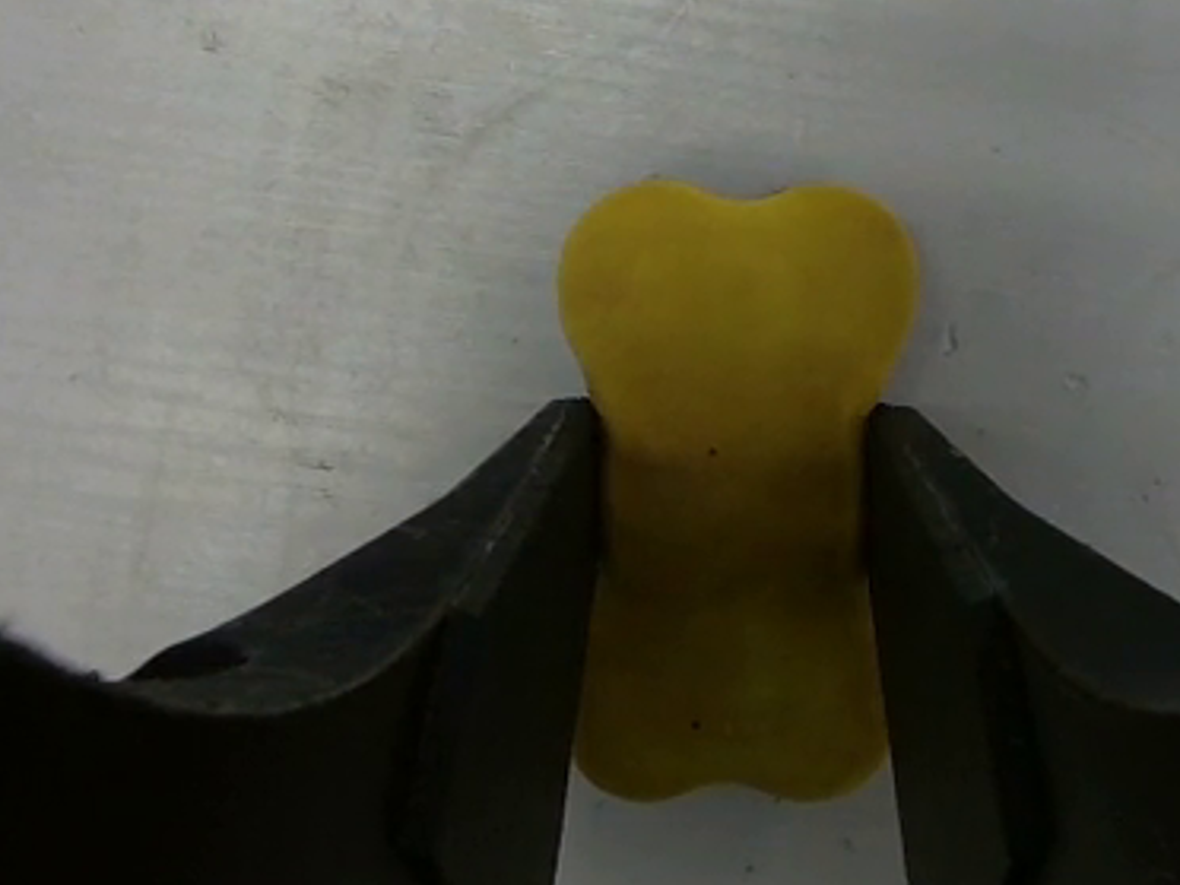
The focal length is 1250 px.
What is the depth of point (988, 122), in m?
0.156
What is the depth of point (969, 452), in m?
0.160
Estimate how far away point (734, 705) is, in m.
0.143
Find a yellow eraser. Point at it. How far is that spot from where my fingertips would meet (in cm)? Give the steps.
Where the fingertips would meet: at (711, 416), depth: about 14.9 cm
Yellow eraser: at (737, 328), depth: about 13.6 cm
Forward = object depth - fingertip depth = 13.6 - 14.9 = -1.3 cm
Right of the fingertips: about 0.3 cm
Down from the fingertips: about -1.1 cm
Straight-line distance = sqrt(forward^2 + right^2 + down^2) = sqrt((-1.3)^2 + 0.3^2 + (-1.1)^2) = 1.7 cm
